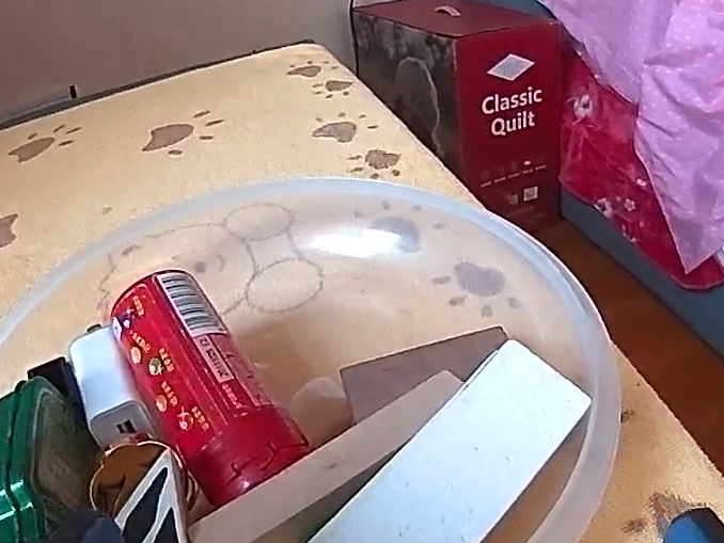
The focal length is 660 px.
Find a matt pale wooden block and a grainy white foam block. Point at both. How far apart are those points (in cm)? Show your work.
Matt pale wooden block: pixel (372, 383), depth ≈ 21.4 cm
Grainy white foam block: pixel (420, 517), depth ≈ 14.9 cm
Gap in the image plane ≈ 2.9 cm
Depth gap = 21.4 - 14.9 = 6.5 cm
Total distance = √(gap in the image plane² + depth gap²) = √(2.9² + 6.5²) = 7.1 cm
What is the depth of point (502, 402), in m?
0.17
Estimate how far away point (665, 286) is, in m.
1.26
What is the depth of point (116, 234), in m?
0.27
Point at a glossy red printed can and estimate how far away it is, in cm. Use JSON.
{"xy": [206, 398], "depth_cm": 18.4}
